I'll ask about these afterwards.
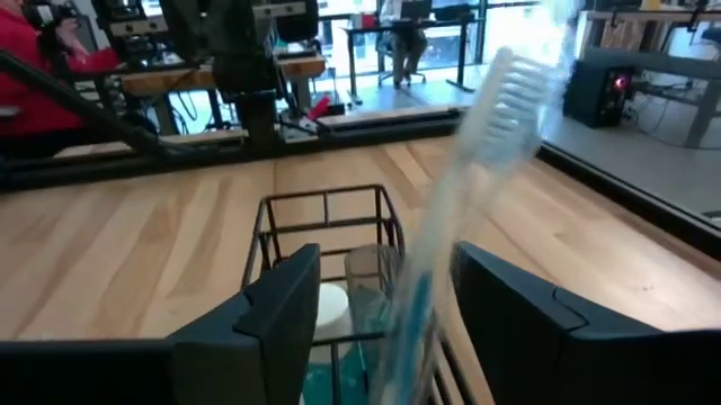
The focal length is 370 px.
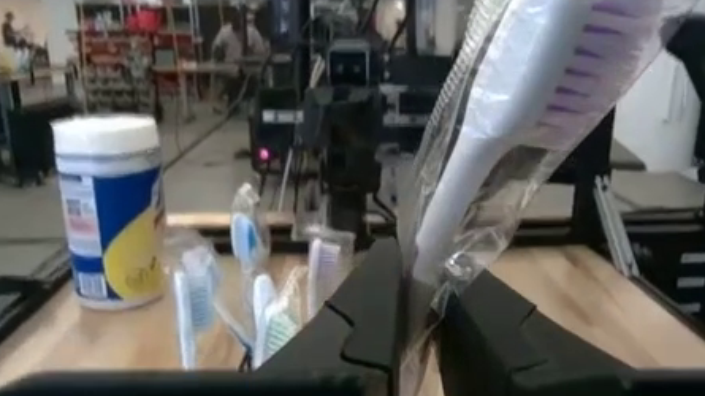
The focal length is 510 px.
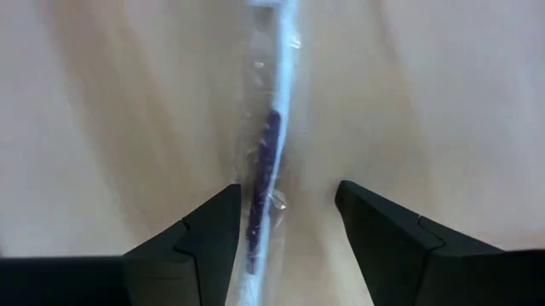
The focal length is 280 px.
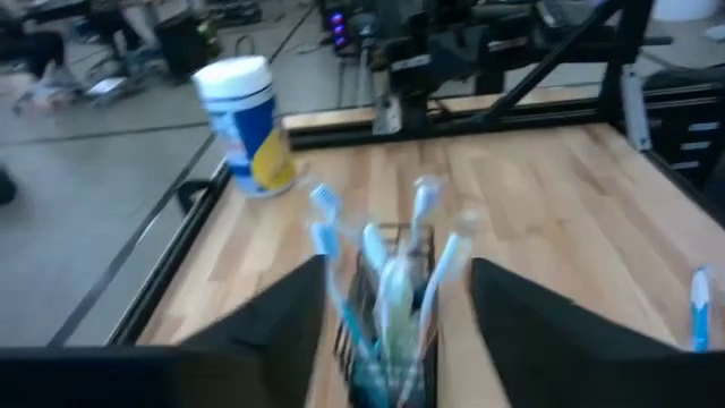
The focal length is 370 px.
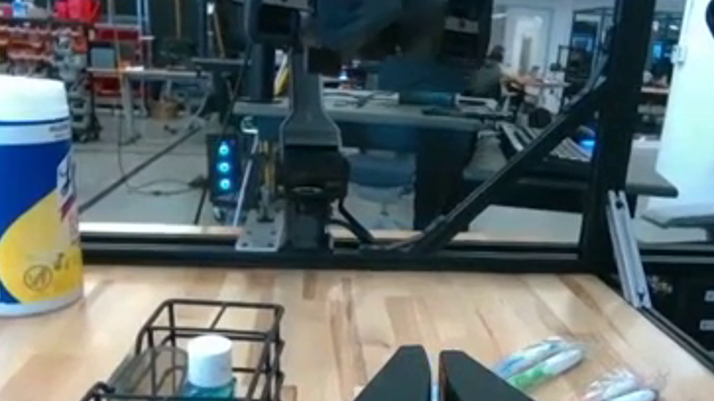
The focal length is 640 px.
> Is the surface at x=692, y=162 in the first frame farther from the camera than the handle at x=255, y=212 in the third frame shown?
yes
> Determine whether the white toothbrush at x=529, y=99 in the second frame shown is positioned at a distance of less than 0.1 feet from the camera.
no
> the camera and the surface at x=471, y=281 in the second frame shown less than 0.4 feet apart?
yes
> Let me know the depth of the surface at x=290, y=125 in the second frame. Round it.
2 feet
